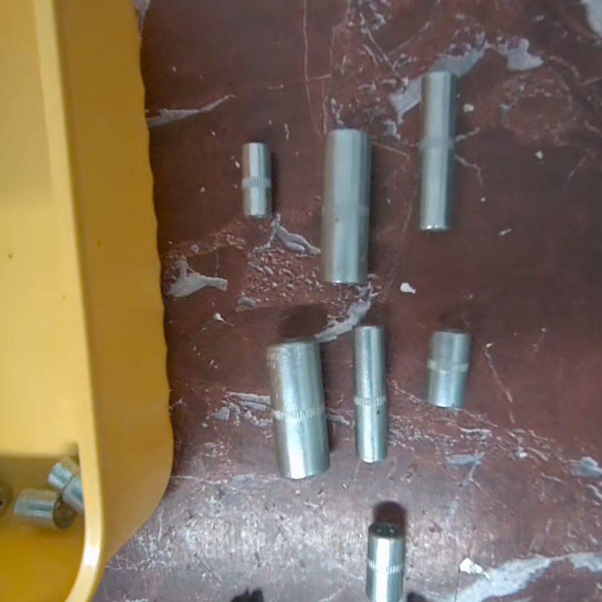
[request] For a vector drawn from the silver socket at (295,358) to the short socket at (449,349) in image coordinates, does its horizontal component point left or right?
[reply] right
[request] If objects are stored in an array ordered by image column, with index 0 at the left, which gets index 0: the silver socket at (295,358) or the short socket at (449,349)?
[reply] the silver socket
